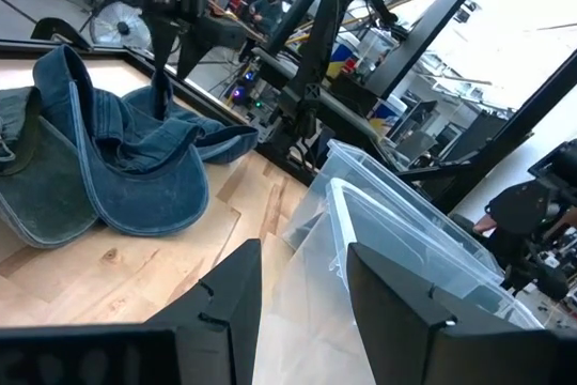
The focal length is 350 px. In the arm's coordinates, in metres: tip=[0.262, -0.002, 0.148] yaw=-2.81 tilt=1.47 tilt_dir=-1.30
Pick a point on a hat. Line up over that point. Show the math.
Hat: at (0, 145)
Going straight down, the gripper lands: below the picture
Gap right in the picture ~ -0.133 m
Gap up in the picture ~ 0.080 m
Picture right, in the arm's axes = (cos(yaw), sin(yaw)) = (cos(-2.81), sin(-2.81)) = (-0.946, -0.326)
Picture up, in the arm's axes = (-sin(yaw), cos(yaw)) = (0.326, -0.946)
Move = gap right * picture right + gap up * picture up = -0.133 * (-0.946, -0.326) + 0.080 * (0.326, -0.946) = (0.152, -0.032) m
Goal = tip + move = (0.262, -0.002) + (0.152, -0.032) = (0.414, -0.034) m
Distance to move = sqrt(0.152**2 + (-0.032)**2) = 0.155 m
Already lined up (within 0.02 m)? 0.155 >= 0.02, so no
